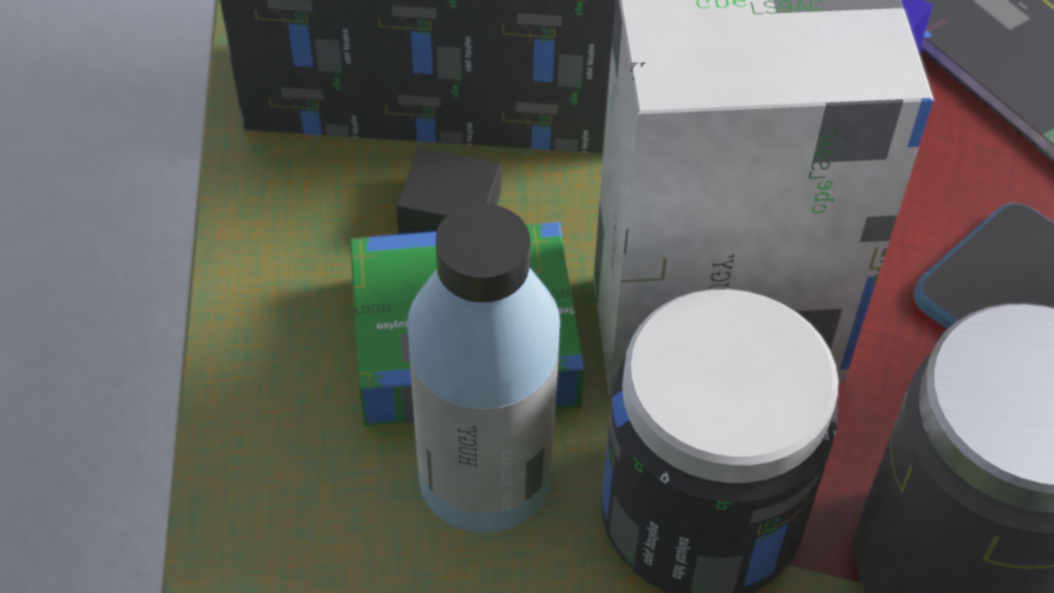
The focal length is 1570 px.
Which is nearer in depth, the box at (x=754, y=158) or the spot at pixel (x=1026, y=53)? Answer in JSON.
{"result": "box at (x=754, y=158)"}
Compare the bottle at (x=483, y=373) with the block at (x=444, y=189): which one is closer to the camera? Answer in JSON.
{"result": "bottle"}
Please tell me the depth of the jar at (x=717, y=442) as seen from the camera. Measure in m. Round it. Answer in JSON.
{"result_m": 0.50}
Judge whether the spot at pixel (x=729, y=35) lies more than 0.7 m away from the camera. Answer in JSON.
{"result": false}
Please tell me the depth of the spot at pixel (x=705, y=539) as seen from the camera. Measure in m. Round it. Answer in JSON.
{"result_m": 0.53}
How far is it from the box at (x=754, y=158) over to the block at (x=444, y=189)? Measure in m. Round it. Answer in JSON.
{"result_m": 0.18}
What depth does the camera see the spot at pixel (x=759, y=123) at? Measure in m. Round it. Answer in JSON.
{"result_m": 0.51}
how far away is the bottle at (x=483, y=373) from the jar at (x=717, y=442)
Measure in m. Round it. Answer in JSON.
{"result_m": 0.08}
